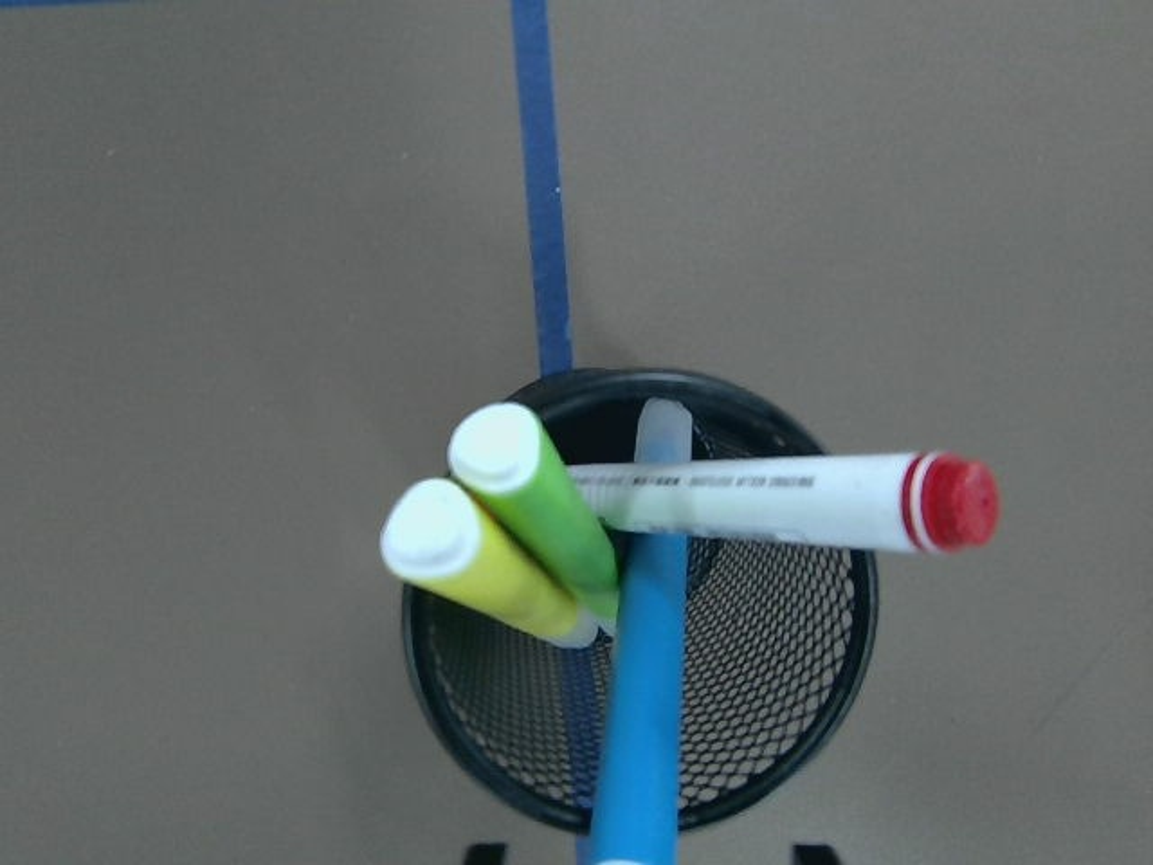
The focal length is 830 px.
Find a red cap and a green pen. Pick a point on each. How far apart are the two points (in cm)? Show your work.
Red cap: at (959, 491), depth ≈ 12.1 cm
Green pen: at (501, 451), depth ≈ 13.1 cm
Difference across the image ≈ 6.8 cm
Depth difference = 13.1 - 12.1 = 1.0 cm
Distance = √(difference across the image² + depth difference²) = √(6.8² + 1.0²) = 6.9 cm
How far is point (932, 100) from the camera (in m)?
0.245
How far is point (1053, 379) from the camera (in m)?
0.258
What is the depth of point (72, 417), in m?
0.236
